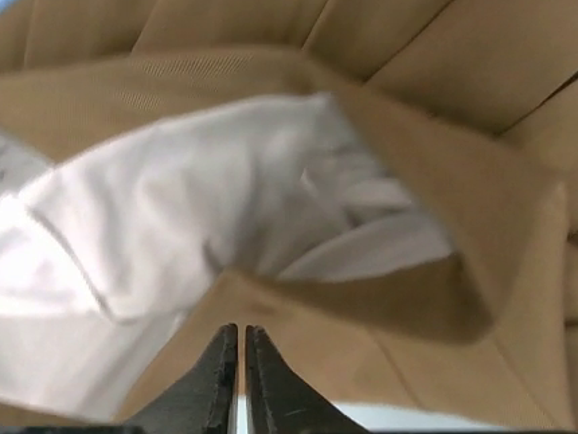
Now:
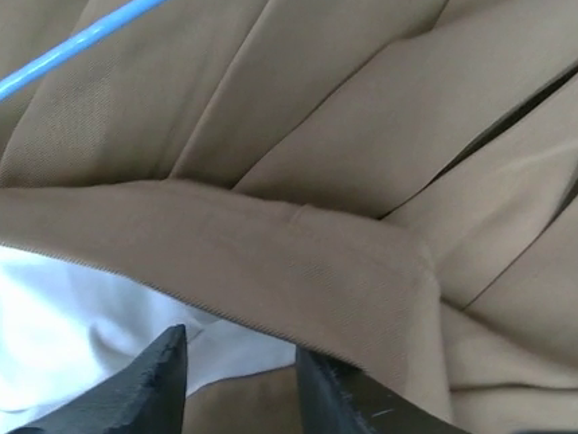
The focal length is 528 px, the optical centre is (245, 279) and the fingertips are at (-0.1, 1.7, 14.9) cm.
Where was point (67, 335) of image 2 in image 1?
[181, 248]
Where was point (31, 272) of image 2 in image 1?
[152, 186]
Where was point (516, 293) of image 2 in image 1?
out of view
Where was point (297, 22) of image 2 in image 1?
out of view
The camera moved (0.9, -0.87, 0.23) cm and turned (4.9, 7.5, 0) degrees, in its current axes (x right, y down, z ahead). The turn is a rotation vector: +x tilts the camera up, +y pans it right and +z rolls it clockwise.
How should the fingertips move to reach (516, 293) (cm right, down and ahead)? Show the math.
Match in image 1: out of view, so can't triangulate
Depth ≈ 18.5 cm
Right of the camera = (x - centre x) × depth / focal length = (516 - 245) × 18.5 / 528 = 9.5 cm
Down from the camera = (y - centre y) × depth / focal length = (293 - 279) × 18.5 / 528 = 0.5 cm
Offset = (right, down, depth) - fingertips = (9.5, 0.5, 18.5) - (-0.1, 1.7, 14.9) = (9.6, -1.2, 3.6) cm
If I closed now, would that point be between the fingertips? no
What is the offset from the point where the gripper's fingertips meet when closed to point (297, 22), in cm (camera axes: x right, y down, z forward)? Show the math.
Match in image 1: out of view, so can't triangulate
Depth ≈ 16.4 cm
Right of the camera = (x - centre x) × depth / focal length = (297 - 245) × 16.4 / 528 = 1.6 cm
Down from the camera = (y - centre y) × depth / focal length = (22 - 279) × 16.4 / 528 = -8.0 cm
Offset = (right, down, depth) - fingertips = (1.6, -8.0, 16.4) - (-0.1, 1.7, 14.9) = (1.7, -9.7, 1.5) cm
If I closed now, would that point be between the fingertips? no
